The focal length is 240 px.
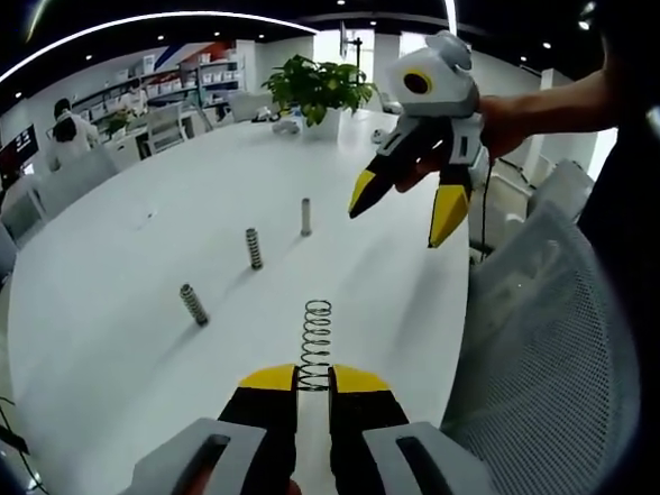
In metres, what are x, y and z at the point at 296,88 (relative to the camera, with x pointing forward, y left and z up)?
(0.659, 0.103, 0.536)

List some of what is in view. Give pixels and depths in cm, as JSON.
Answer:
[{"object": "spring", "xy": [314, 335], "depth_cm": 23.3}, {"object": "bare pin", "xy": [306, 216], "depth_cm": 34.3}, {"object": "potted plant", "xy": [318, 84], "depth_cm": 65.2}]

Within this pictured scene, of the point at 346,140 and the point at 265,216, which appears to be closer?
the point at 265,216

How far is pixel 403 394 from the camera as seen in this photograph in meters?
0.185

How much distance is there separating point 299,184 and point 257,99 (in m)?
1.129

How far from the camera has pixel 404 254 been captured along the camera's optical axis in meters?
0.342

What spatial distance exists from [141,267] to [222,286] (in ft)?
0.533

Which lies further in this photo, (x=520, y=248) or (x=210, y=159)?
(x=210, y=159)

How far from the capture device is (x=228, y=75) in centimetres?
439.1

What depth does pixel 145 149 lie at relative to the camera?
2.073 metres

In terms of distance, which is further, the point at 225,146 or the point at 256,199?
the point at 225,146

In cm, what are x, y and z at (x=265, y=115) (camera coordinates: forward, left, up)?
(115.9, 35.4, 75.6)

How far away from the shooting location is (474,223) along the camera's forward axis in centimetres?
96.0

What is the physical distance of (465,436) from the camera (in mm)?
157

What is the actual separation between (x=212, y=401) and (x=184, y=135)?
10.353 ft

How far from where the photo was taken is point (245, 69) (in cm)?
467.4

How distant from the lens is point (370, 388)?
78 mm

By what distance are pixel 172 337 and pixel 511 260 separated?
43.4cm
